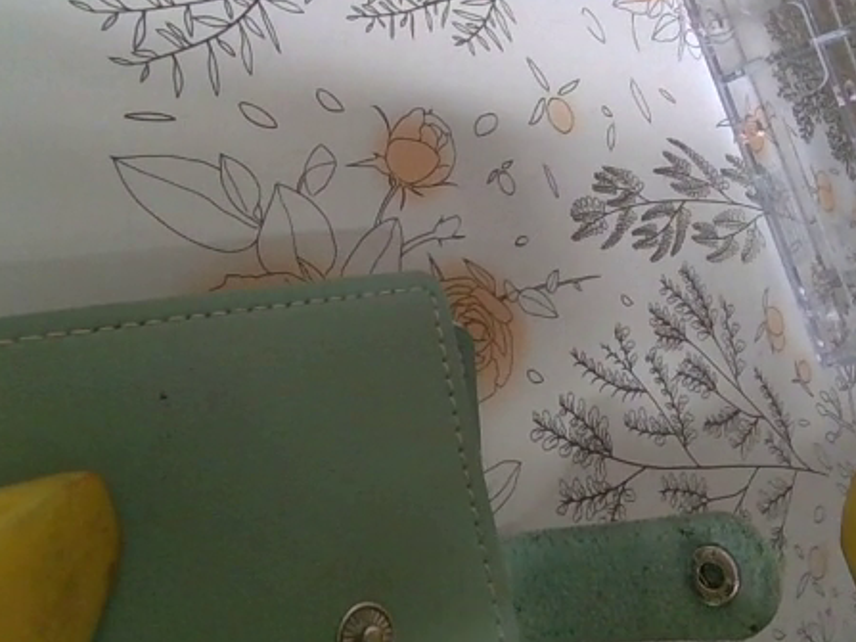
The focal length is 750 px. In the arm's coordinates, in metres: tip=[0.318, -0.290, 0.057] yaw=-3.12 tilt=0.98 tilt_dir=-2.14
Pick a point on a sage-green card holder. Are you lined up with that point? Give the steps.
Sage-green card holder: pixel (230, 480)
Where the gripper would land if lowered vertically: (386, 499)
Gap right in the picture ≈ -0.023 m
Gap up in the picture ≈ 0.003 m
Picture right, in the arm's axes = (cos(yaw), sin(yaw)) = (cos(-3.12), sin(-3.12)) = (-1.000, -0.022)
Picture up, in the arm's axes = (-sin(yaw), cos(yaw)) = (0.022, -1.000)
Move = gap right · picture right + gap up · picture up = -0.023 · (-1.000, -0.022) + 0.003 · (0.022, -1.000) = (0.023, -0.002) m
Target = tip + move = (0.318, -0.290) + (0.023, -0.002) = (0.341, -0.292) m
Distance to move = √(0.023² + (-0.002)²) = 0.023 m
Lined up (within 0.02 m)? 0.023 ≥ 0.02, so no
